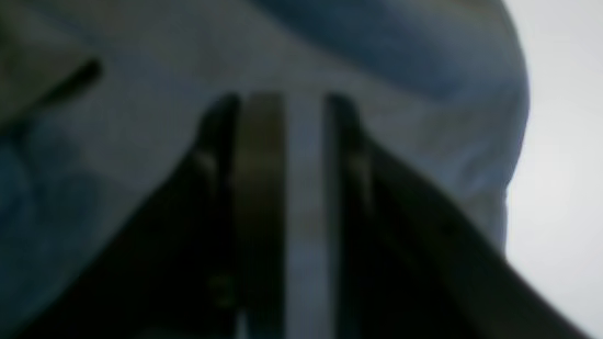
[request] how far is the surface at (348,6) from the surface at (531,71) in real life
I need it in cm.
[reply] 7.8cm
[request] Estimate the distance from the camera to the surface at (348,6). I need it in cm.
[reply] 16.9cm
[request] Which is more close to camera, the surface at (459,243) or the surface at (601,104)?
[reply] The surface at (459,243)
